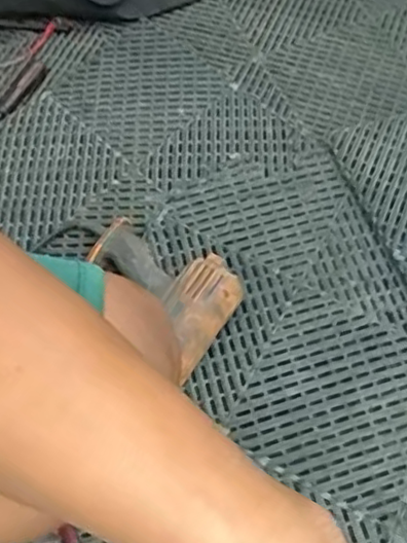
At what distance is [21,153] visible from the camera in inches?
35.25

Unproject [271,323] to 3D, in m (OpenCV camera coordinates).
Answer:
(0.081, 0.060, 0.759)

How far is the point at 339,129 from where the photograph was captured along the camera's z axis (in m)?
0.871

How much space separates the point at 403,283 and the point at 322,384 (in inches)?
6.31

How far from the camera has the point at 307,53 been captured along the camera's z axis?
96.7 centimetres

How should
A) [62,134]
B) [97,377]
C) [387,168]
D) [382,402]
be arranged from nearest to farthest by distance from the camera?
[97,377] < [382,402] < [387,168] < [62,134]

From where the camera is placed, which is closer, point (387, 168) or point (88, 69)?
point (387, 168)

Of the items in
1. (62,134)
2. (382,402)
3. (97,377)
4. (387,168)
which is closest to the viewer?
(97,377)

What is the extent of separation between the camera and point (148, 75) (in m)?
0.934

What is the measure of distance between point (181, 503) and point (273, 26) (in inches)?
35.02

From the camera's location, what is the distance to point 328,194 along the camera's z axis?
2.712 feet

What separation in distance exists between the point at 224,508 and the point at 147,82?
2.513 feet

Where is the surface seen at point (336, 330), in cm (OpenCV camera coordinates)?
(15.6, 6.9, 75.2)

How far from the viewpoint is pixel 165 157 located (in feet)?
2.856

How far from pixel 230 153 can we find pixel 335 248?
0.647 ft

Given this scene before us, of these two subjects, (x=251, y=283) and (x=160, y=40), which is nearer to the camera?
(x=251, y=283)

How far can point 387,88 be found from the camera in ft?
3.017

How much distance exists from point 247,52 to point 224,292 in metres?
0.454

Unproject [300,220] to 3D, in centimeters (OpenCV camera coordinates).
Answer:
(12.4, -6.5, 81.3)

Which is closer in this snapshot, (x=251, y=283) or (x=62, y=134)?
(x=251, y=283)

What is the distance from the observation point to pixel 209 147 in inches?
34.31

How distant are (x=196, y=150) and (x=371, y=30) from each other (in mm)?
369

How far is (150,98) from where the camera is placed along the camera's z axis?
3.008 feet
